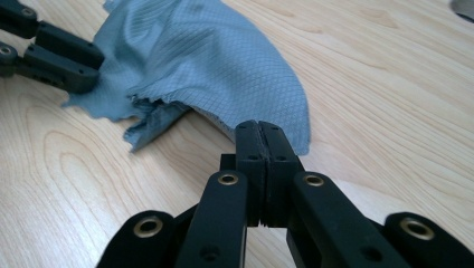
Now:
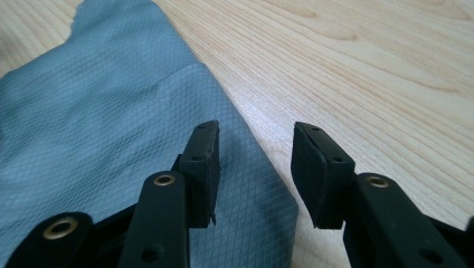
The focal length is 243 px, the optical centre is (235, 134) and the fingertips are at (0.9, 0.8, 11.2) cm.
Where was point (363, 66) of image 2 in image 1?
[325, 49]
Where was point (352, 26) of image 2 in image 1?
[318, 24]
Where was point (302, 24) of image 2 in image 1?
[283, 20]
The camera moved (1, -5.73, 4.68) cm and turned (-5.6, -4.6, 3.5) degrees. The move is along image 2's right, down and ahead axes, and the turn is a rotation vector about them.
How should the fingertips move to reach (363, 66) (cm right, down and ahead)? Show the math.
Same point in image 1: (325, 49)
Lens distortion: small
Corrected for the turn = (325, 49) rotated by (5.6, 4.6, -3.5) degrees = (346, 11)
Shift in y = 11 - 66 = -55 px
Pixels from centre = 11 - 134 = -123 px
Depth = (focal length * move down - pixels from centre * move ahead) / shift = (243 * (-5.73) - (-123) * 4.68) / (-55) = (-1392.39 - (-575.64)) / (-55) = -816.75 / (-55) = 14.8 cm
Right of the camera = (x - centre x) * depth / focal length = (363 - 235) * 14.8 / 243 = 7.8 cm
Down from the camera = (y - centre y) * depth / focal length = (66 - 134) * 14.8 / 243 = -4.1 cm
From the fingertips = (right, down, depth) - fingertips = (7.8, -4.1, 14.8) - (0.9, 0.8, 11.2) = (6.9, -4.9, 3.6) cm
Between the fingers? no
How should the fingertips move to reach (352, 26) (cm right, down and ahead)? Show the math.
Same point in image 1: (318, 24)
Lens distortion: small
Corrected for the turn = (318, 24) rotated by (5.6, 4.6, -3.5) degrees = (337, -16)
Shift in y = -16 - 26 = -42 px
Pixels from centre = -16 - 134 = -150 px
Depth = (focal length * move down - pixels from centre * move ahead) / shift = (243 * (-5.73) - (-150) * 4.68) / (-42) = (-1392.39 - (-702)) / (-42) = -690.39 / (-42) = 16.4 cm
Right of the camera = (x - centre x) * depth / focal length = (352 - 235) * 16.4 / 243 = 7.9 cm
Down from the camera = (y - centre y) * depth / focal length = (26 - 134) * 16.4 / 243 = -7.3 cm
From the fingertips = (right, down, depth) - fingertips = (7.9, -7.3, 16.4) - (0.9, 0.8, 11.2) = (7.0, -8.1, 5.2) cm
Between the fingers? no
